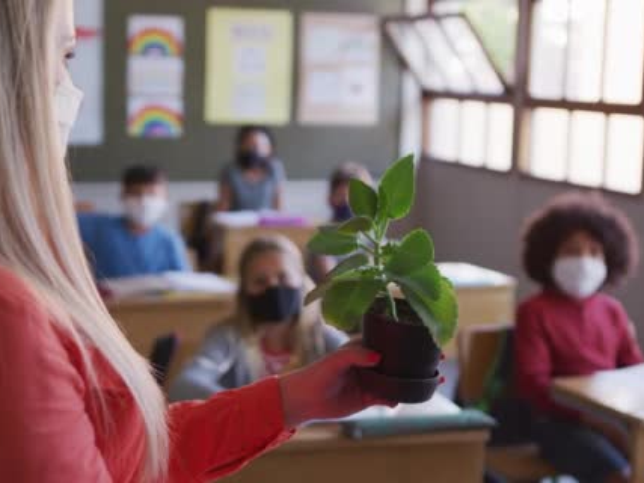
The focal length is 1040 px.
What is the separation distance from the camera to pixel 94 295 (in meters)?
0.89

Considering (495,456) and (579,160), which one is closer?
(495,456)

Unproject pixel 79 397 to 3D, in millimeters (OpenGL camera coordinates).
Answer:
(-185, -119, -787)

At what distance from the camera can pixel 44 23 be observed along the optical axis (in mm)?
832

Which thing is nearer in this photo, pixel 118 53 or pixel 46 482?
pixel 46 482

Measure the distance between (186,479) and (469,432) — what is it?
1.67 meters

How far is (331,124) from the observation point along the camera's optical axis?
8647mm

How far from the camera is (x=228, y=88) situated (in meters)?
8.29

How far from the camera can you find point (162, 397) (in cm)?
97

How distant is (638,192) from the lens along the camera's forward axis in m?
5.98

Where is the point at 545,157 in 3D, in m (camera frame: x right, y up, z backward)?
(1.51, 0.57, -7.10)

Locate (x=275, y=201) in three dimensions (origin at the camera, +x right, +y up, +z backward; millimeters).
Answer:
(-354, 302, -7860)

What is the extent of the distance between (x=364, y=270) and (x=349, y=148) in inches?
298

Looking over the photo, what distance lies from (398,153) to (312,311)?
18.4 feet

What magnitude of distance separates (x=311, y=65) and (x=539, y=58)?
211 centimetres

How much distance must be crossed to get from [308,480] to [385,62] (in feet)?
21.3

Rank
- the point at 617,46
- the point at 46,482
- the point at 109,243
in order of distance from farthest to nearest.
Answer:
the point at 617,46 → the point at 109,243 → the point at 46,482

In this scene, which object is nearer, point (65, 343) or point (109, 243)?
point (65, 343)

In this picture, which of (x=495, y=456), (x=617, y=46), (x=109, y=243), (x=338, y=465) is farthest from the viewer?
(x=617, y=46)

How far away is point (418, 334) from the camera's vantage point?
1169 mm

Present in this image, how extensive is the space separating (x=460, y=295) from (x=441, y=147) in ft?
11.5

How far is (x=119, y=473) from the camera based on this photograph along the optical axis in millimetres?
924

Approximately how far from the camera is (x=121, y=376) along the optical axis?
0.86m
